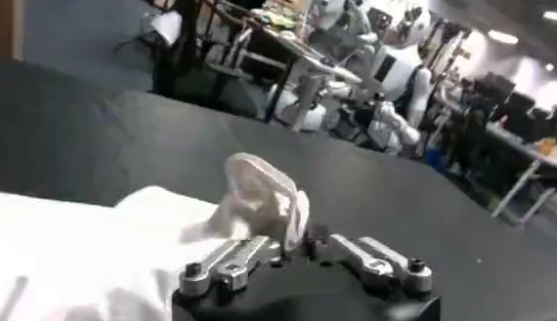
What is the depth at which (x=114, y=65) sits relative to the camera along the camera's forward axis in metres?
2.730

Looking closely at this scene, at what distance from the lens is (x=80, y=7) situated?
364.4cm

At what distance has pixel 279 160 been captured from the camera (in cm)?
53.7

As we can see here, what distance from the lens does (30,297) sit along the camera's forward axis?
0.719ft

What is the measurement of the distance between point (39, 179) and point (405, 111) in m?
2.007

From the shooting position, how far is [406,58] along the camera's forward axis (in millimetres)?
2047

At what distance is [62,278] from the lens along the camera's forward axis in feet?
0.782

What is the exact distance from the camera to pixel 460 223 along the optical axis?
613mm

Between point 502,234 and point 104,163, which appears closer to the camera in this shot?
point 104,163

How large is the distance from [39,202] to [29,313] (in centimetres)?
10.7

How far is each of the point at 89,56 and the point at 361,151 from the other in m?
2.701

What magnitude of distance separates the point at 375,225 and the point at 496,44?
587.2 centimetres

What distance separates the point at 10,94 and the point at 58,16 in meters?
3.503

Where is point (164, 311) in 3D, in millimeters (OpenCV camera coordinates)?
(-82, 108, 246)

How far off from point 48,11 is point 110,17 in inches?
27.13

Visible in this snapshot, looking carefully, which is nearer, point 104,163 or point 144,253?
point 144,253

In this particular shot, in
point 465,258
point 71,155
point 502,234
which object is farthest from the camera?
point 502,234

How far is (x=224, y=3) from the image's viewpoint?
244.4cm

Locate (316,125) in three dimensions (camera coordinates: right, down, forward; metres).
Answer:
(0.354, -0.322, 3.108)

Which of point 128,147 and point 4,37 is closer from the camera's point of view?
point 128,147

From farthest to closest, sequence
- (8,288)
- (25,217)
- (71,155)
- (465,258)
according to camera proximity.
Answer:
(465,258)
(71,155)
(25,217)
(8,288)

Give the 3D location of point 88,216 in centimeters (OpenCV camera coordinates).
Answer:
(-16.5, 4.9, 29.4)

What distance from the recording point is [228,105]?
1656mm
